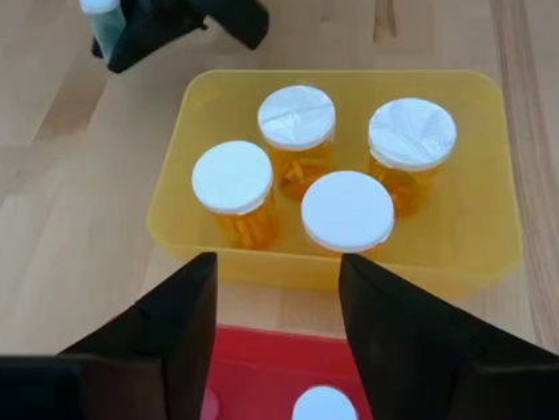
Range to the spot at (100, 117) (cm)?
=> 36.5
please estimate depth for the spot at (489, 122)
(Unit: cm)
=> 25.8
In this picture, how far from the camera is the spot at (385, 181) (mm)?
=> 257
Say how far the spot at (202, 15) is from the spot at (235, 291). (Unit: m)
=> 0.197
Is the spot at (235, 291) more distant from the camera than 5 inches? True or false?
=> True.
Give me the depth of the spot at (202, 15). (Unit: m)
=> 0.305
